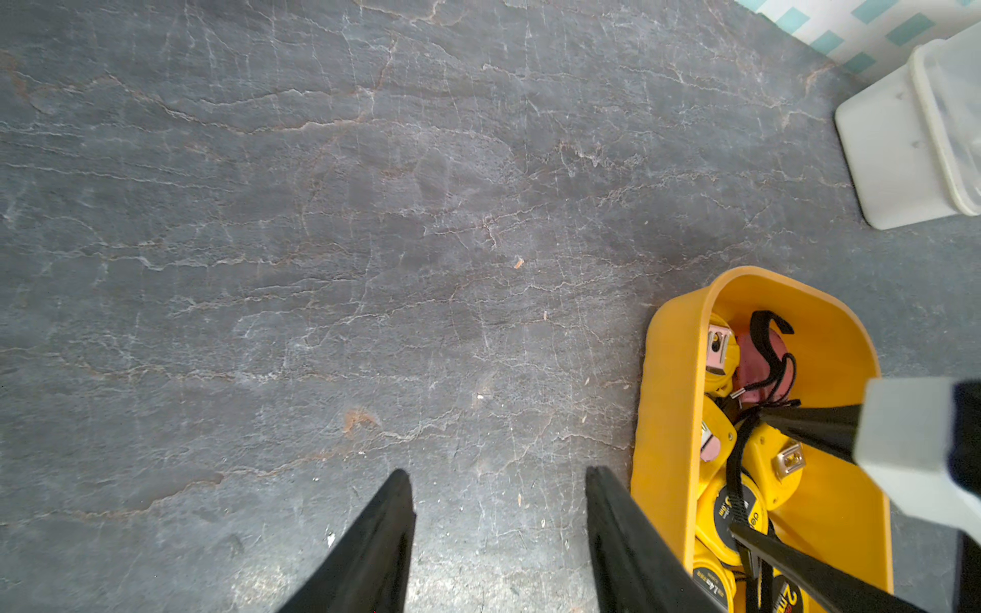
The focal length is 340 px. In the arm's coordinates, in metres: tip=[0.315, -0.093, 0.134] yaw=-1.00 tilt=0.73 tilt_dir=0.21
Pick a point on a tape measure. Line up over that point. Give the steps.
Tape measure: pixel (713, 509)
Spot straight below the gripper: (433, 427)
Gap right in the picture ~ 0.183 m
Gap up in the picture ~ -0.053 m
Picture right, in the arm's axes = (cos(yaw), sin(yaw)) = (cos(-1.00), sin(-1.00)) = (0.540, -0.841)
Picture up, in the arm's axes = (-sin(yaw), cos(yaw)) = (0.841, 0.540)
Move = gap right * picture right + gap up * picture up = 0.183 * (0.540, -0.841) + (-0.053) * (0.841, 0.540) = (0.054, -0.183) m
Target = tip + move = (0.315, -0.093) + (0.054, -0.183) = (0.369, -0.276) m
Distance to move = sqrt(0.054**2 + (-0.183)**2) = 0.191 m
Lined up before the move (within 0.02 m)? 0.191 >= 0.02, so no
